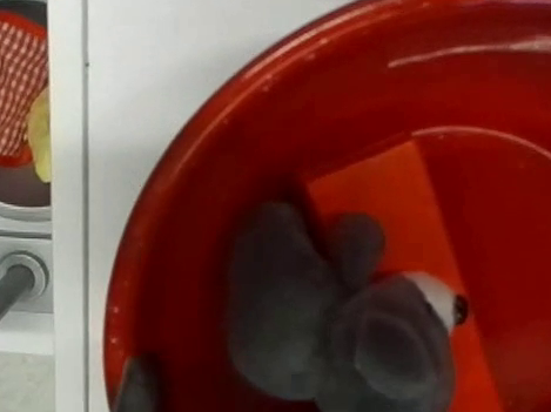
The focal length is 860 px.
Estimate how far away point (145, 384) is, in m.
0.140
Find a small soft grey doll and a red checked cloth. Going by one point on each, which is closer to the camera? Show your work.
Small soft grey doll: at (340, 344), depth ~ 18.3 cm
Red checked cloth: at (0, 68), depth ~ 60.3 cm
Depths: 18.3 < 60.3
Closer to the camera: small soft grey doll
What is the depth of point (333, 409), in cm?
18.6
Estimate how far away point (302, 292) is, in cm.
19.5
